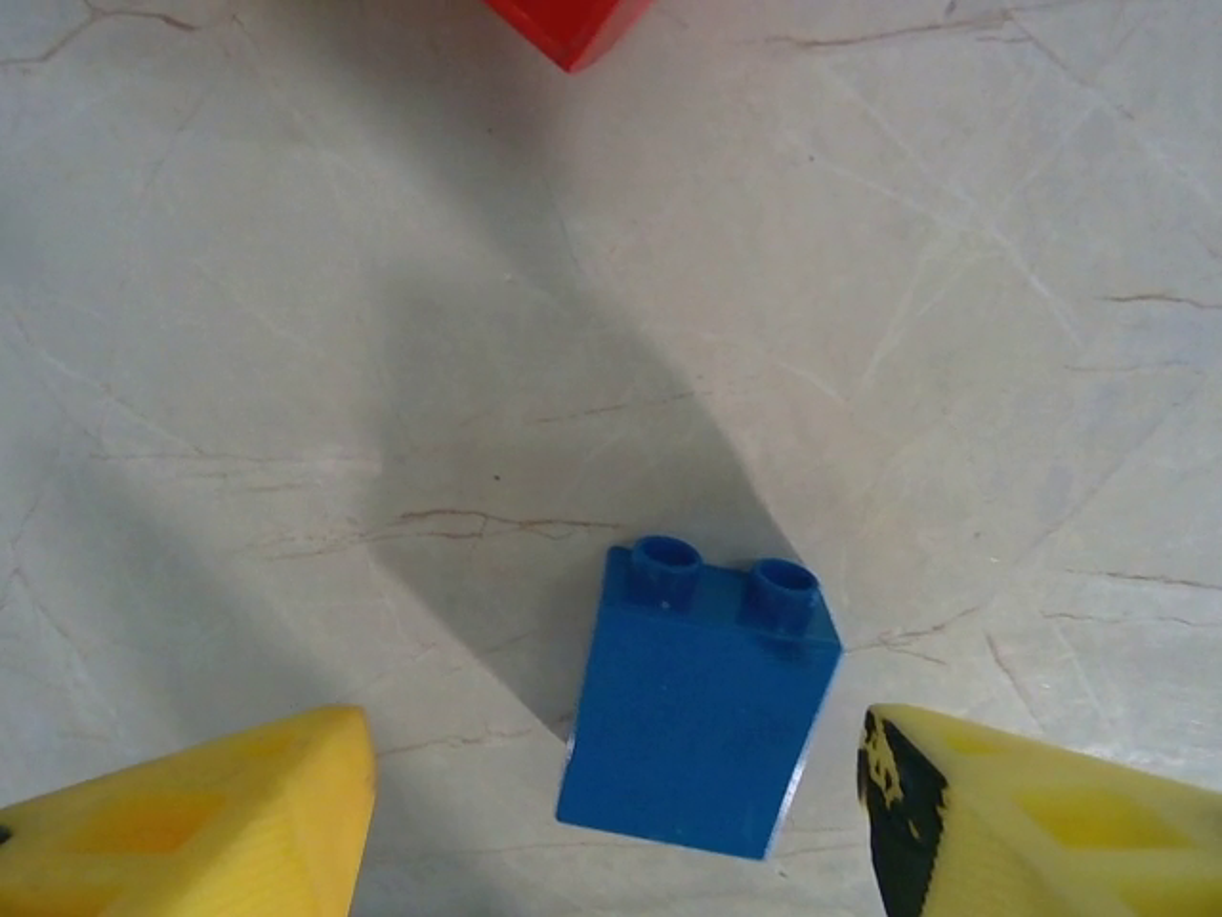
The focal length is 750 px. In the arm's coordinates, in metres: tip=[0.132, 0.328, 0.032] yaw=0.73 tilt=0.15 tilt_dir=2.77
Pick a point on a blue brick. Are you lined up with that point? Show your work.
Blue brick: pixel (697, 702)
Spot straight below the gripper: (617, 703)
Error right in the image: about 0.011 m
Error up in the image: about 0.001 m
Image right, in the arm's axes = (cos(yaw), sin(yaw)) = (cos(0.73), sin(0.73)) = (0.745, 0.667)
Image up, in the arm's axes = (-sin(yaw), cos(yaw)) = (-0.667, 0.745)
Move = error right * image right + error up * image up = 0.011 * (0.745, 0.667) + 0.001 * (-0.667, 0.745) = (0.008, 0.008) m
Goal = tip + move = (0.132, 0.328) + (0.008, 0.008) = (0.140, 0.336) m
Length of the move = sqrt(0.008^2 + 0.008^2) = 0.011 m
Lined up (within 0.02 m)? 0.011 < 0.02, so yes
